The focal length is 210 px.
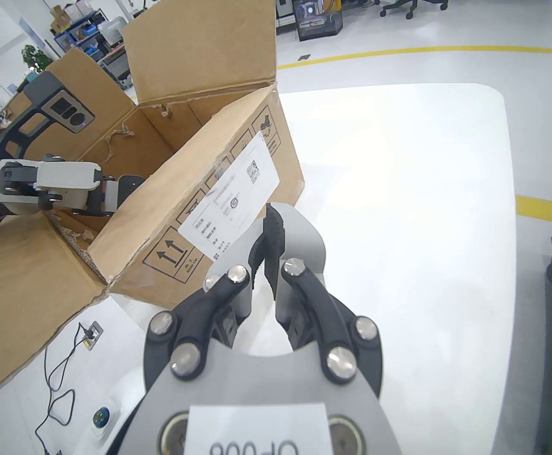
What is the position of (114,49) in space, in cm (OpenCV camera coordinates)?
(-299.9, -333.4, 375.3)

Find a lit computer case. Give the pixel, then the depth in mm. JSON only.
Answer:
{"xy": [317, 18], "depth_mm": 2088}

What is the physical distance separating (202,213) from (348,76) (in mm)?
1939

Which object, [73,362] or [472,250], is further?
[73,362]

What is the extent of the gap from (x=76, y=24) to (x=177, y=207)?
6.389 meters

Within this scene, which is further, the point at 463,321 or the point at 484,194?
the point at 484,194

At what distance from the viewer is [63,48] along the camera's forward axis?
3.678 m

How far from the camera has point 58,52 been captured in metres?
3.689

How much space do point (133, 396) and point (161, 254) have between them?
227 millimetres

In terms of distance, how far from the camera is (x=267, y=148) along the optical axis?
0.215 m

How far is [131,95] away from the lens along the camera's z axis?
352.1 centimetres

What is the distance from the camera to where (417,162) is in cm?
28.7

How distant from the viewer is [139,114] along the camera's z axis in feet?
1.148

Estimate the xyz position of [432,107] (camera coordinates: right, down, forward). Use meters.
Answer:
(0.282, -0.193, 0.331)

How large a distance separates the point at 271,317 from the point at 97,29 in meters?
6.360

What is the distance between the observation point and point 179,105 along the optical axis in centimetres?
31.0

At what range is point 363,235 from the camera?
10.14 inches

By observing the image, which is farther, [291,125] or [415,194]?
[291,125]
